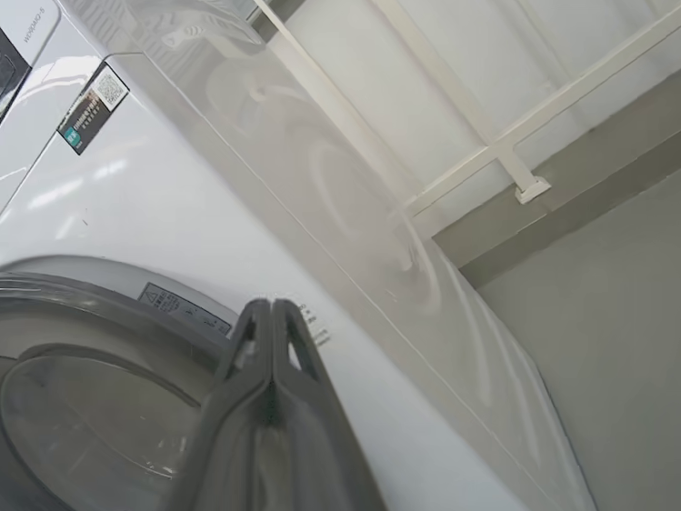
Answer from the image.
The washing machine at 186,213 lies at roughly 0.31 m from the camera.
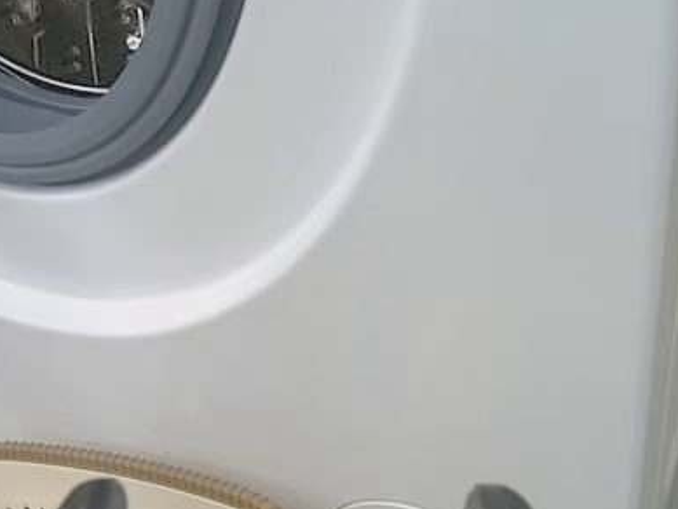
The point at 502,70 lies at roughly 0.27 m from the camera.
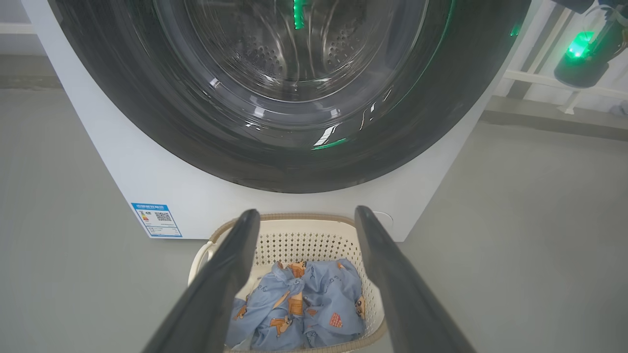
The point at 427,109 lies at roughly 0.31 m from the camera.
